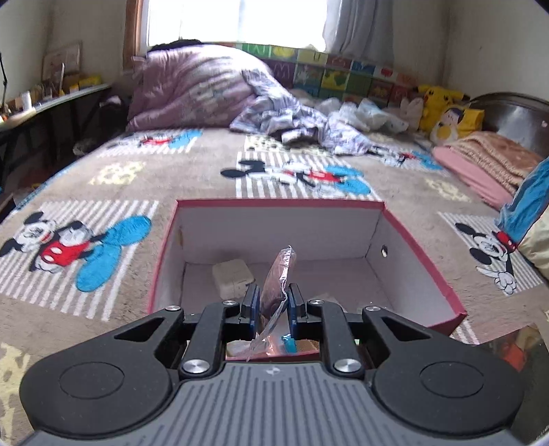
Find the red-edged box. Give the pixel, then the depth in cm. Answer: (425, 260), 24.5 centimetres
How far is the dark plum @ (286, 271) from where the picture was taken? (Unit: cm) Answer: Dark plum not visible
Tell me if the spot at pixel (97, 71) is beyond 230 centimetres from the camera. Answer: No
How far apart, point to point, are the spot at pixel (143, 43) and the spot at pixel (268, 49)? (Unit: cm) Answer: 81.0 centimetres
